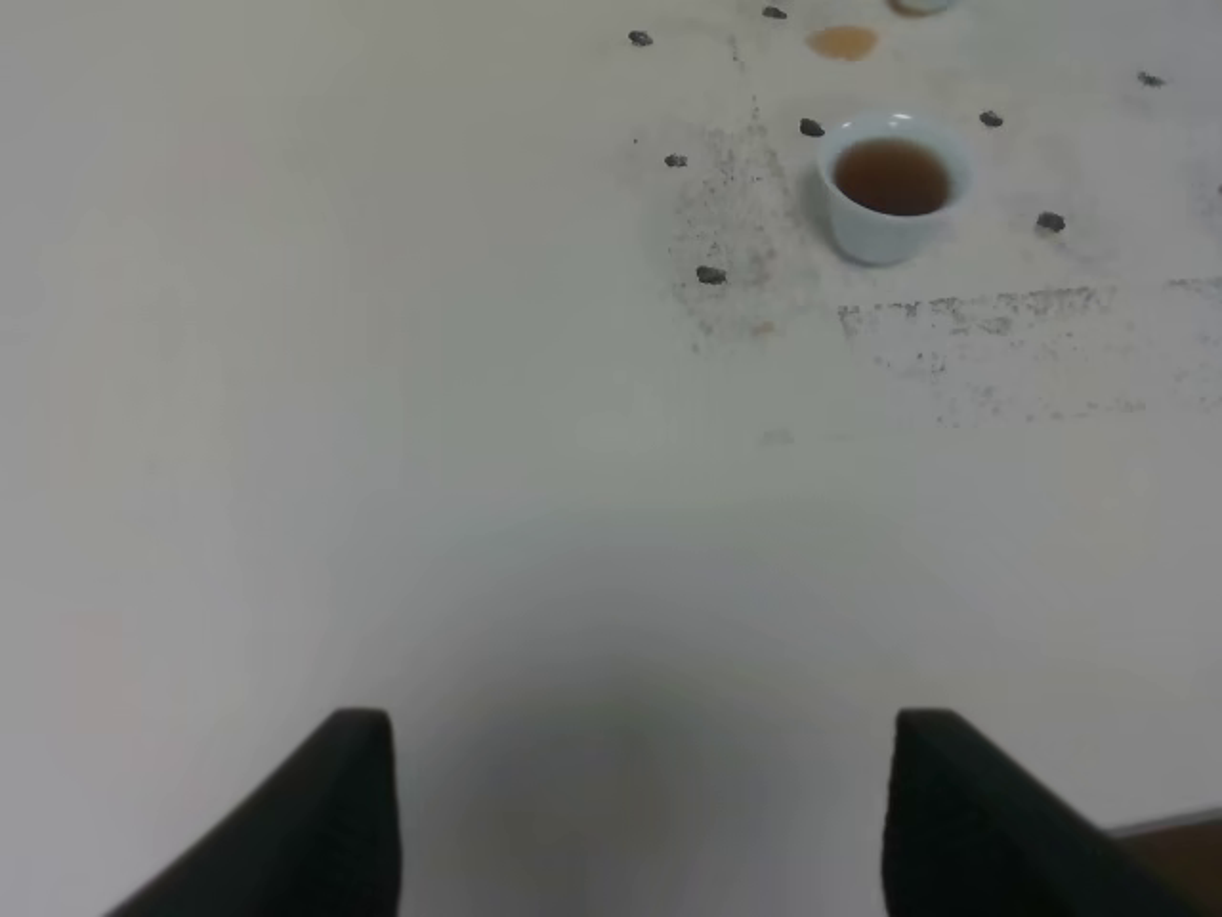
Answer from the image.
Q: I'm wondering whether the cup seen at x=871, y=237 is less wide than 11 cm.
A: Yes
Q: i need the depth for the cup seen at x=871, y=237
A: Approximately 43.0 cm
